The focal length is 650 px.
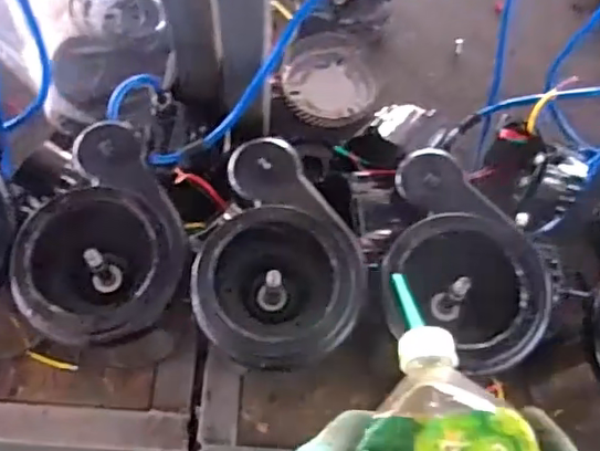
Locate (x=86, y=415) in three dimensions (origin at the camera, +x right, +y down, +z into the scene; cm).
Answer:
(-19.7, 17.5, 59.2)

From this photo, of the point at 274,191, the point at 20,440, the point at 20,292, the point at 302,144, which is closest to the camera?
the point at 20,292

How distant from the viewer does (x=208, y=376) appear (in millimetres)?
607

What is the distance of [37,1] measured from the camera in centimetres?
67.5

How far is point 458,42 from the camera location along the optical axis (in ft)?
2.47

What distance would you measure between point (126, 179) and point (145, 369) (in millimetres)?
210

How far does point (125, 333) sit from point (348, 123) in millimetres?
348

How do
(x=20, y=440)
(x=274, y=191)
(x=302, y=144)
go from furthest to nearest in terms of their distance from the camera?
1. (x=302, y=144)
2. (x=20, y=440)
3. (x=274, y=191)

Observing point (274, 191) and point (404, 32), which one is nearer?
point (274, 191)

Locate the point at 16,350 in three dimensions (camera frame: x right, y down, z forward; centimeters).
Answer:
(-27.1, 12.0, 61.3)

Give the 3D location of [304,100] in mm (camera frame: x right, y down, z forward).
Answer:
(5, -136, 715)

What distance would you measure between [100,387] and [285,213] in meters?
0.27

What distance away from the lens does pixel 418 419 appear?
0.34 m

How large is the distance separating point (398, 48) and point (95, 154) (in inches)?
15.20

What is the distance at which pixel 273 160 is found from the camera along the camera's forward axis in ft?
1.60

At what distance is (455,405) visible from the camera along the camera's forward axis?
1.111ft

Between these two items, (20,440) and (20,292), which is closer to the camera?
(20,292)

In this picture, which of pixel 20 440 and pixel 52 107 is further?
pixel 52 107

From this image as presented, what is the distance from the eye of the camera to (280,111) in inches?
27.80

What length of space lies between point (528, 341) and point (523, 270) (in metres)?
0.05

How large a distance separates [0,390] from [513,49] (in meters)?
0.66

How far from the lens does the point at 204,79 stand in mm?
607

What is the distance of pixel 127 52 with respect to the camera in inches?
26.68
